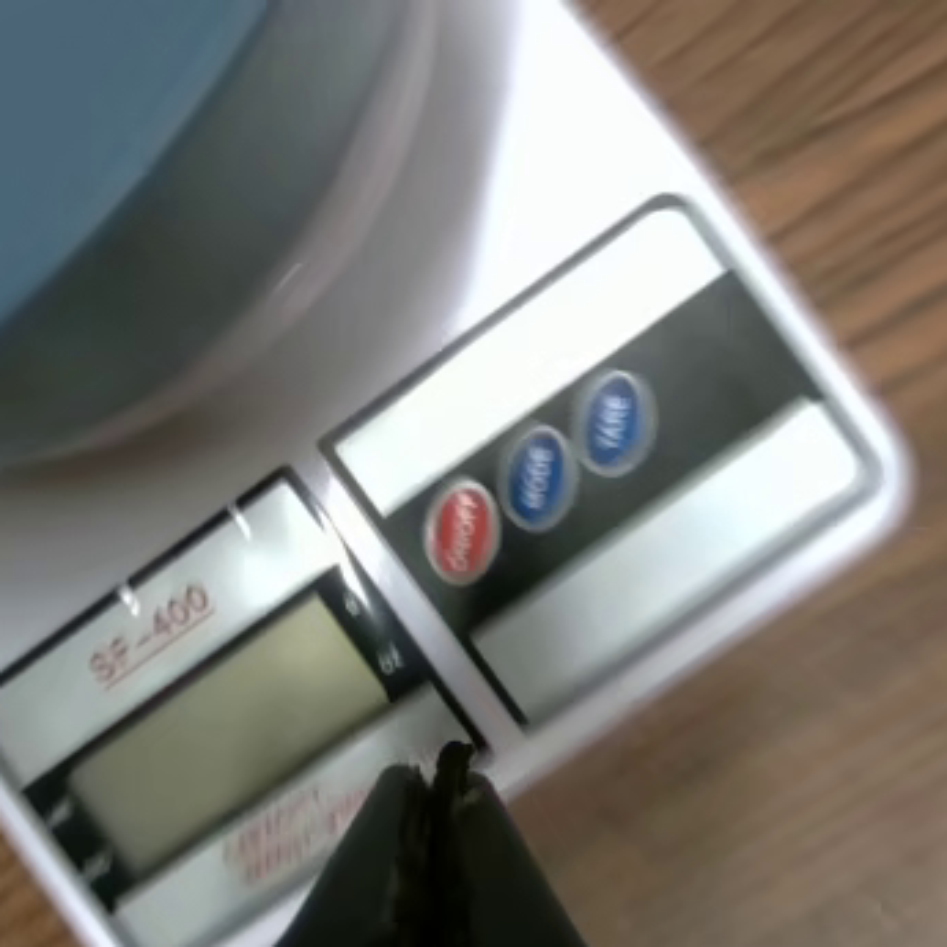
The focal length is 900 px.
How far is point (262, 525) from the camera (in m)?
0.140
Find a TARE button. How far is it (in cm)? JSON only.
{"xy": [536, 484], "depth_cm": 13.7}
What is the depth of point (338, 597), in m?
0.140
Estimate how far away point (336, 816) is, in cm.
14.1
